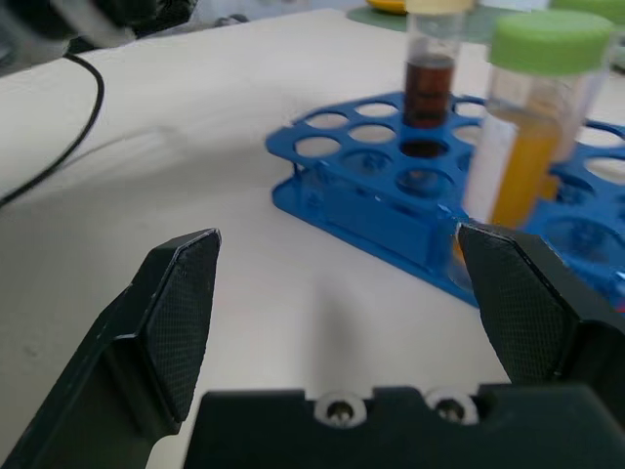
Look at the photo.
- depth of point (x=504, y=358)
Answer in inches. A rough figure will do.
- 3 inches
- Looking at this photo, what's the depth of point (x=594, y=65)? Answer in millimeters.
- 113 millimeters
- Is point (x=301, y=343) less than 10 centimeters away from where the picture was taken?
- No
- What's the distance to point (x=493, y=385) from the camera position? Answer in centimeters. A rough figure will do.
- 5 centimeters
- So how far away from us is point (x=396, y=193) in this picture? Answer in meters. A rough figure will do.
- 0.18 meters
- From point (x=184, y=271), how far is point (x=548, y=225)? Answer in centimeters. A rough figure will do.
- 15 centimeters
